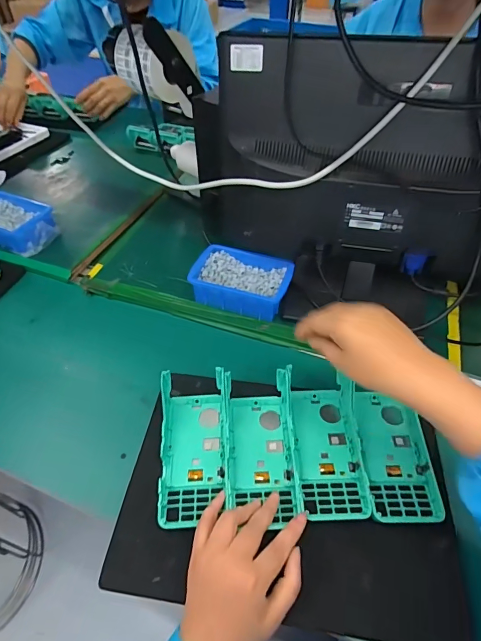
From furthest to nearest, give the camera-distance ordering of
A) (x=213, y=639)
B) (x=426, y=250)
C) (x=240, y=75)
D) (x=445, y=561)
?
(x=426, y=250), (x=240, y=75), (x=445, y=561), (x=213, y=639)

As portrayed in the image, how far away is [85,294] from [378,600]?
0.580 m

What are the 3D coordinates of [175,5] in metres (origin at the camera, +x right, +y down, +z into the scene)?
(-0.186, -0.907, 1.079)

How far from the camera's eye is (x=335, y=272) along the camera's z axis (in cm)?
55.6

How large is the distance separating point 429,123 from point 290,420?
384 millimetres

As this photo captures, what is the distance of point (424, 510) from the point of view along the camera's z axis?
1.304 feet

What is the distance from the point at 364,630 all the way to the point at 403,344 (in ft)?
0.858

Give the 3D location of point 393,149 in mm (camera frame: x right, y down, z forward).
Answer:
(185, -207, 453)

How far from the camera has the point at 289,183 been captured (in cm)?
49.8

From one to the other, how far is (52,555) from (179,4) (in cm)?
158.8

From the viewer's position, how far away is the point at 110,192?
0.846 m

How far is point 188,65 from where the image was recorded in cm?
58.2

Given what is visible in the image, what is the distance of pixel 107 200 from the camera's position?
0.826m

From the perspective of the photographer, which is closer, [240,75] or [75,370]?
[240,75]

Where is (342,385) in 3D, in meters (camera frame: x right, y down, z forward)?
(0.132, 0.085, 0.486)

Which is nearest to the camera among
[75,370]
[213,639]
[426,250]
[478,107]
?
[213,639]

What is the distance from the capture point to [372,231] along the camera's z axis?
51.1 cm

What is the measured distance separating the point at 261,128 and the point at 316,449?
40.9 cm

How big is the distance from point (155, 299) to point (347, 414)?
0.356 m

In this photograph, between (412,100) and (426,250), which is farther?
(426,250)

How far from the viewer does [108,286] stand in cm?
63.1

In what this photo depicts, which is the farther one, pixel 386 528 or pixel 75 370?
pixel 75 370

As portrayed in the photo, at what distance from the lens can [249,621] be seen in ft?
1.035
